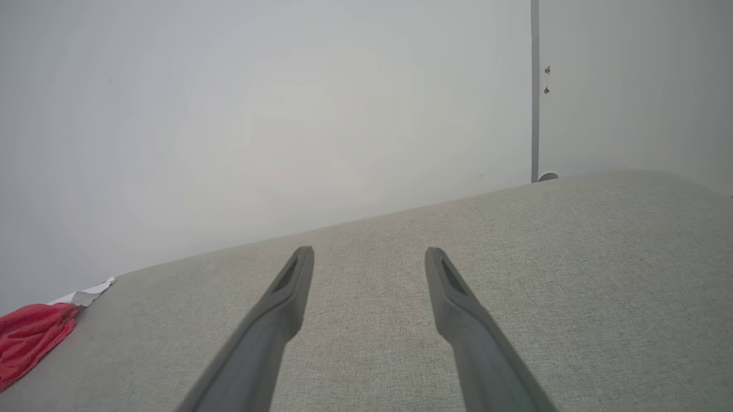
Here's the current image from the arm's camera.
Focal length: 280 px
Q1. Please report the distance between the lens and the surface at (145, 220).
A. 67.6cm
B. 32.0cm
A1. A. 67.6cm

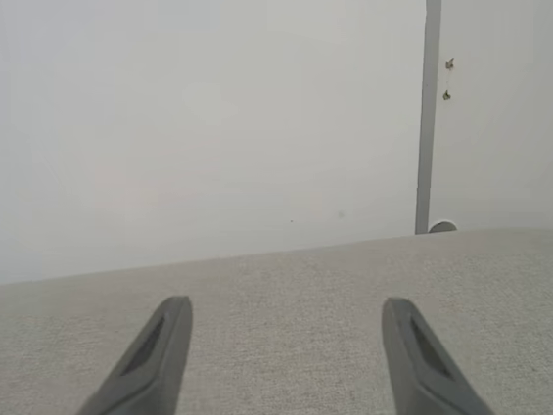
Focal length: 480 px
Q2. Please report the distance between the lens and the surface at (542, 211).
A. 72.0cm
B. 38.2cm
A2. A. 72.0cm

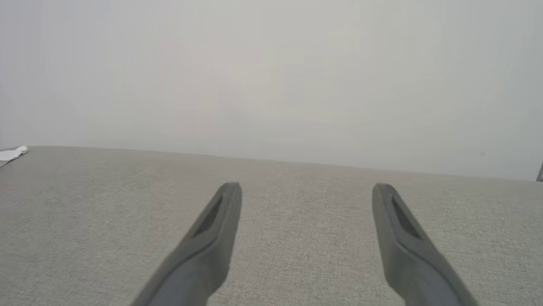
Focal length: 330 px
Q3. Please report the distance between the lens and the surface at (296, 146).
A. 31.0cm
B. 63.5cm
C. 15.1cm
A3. B. 63.5cm

